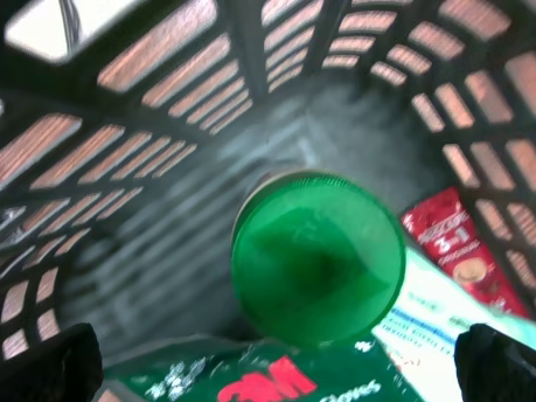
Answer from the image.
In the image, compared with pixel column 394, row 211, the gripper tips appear lower.
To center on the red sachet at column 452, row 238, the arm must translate right.
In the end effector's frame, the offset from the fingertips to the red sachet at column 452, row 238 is 98 mm right, 38 mm down and 119 mm forward.
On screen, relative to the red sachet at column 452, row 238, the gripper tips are lower.
